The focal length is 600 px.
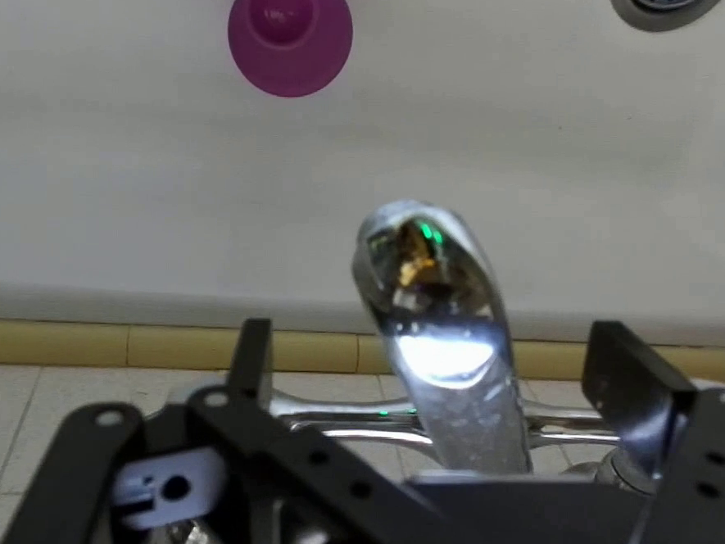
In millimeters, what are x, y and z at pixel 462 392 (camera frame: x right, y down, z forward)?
(22, 27, 137)

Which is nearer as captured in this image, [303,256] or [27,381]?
[27,381]

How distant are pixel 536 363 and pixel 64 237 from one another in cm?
34.8

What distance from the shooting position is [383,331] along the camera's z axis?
13.4cm

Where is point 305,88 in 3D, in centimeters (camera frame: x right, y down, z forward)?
(-3.7, -11.8, 38.3)

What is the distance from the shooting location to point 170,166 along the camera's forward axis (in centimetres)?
48.2

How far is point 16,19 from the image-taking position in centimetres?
40.3

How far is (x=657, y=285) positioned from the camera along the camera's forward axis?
19.56 inches

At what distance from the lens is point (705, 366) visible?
48.3cm

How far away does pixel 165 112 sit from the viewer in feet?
1.50

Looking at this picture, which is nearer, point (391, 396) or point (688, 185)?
point (391, 396)

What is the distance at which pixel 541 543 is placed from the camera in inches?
3.33

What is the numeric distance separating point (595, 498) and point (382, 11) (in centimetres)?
42.1

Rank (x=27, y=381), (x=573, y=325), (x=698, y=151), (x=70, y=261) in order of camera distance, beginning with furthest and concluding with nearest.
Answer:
(x=698, y=151)
(x=573, y=325)
(x=70, y=261)
(x=27, y=381)

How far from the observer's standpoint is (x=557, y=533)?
0.09 meters

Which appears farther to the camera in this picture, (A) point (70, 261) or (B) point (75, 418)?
(A) point (70, 261)

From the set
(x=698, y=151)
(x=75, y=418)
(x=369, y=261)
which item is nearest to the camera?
(x=75, y=418)

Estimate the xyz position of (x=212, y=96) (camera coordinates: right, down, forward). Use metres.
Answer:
(-0.116, -0.136, 0.458)

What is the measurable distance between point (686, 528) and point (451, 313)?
6.0 centimetres

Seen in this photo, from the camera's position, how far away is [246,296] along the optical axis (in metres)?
0.40

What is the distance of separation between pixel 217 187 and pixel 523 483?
1.398ft

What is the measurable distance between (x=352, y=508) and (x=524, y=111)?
48.2 centimetres

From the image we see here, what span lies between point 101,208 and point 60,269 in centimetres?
6.8
